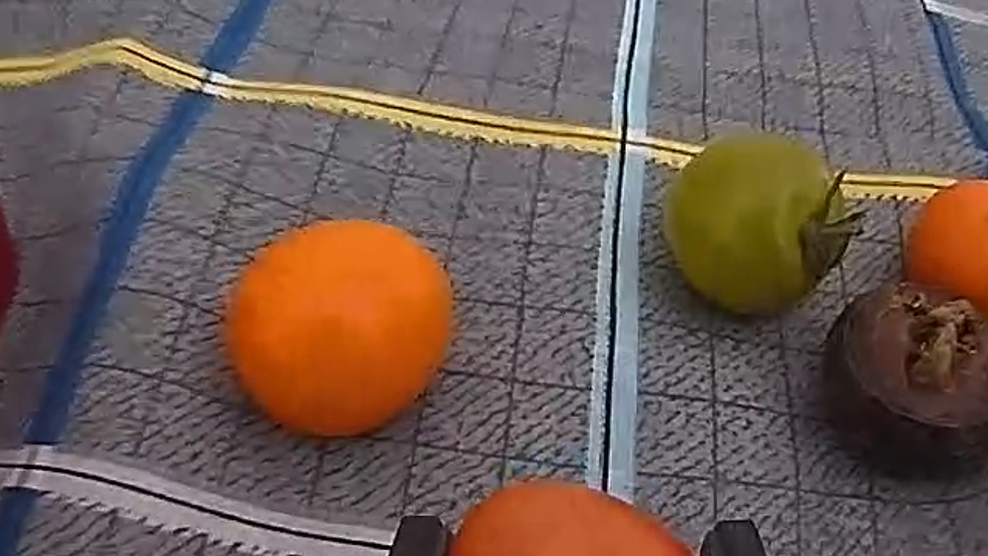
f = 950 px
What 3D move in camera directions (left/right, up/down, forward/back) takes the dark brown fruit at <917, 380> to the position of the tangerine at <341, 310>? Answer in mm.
left 100 mm; up 13 mm; back 17 mm
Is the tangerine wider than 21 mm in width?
yes
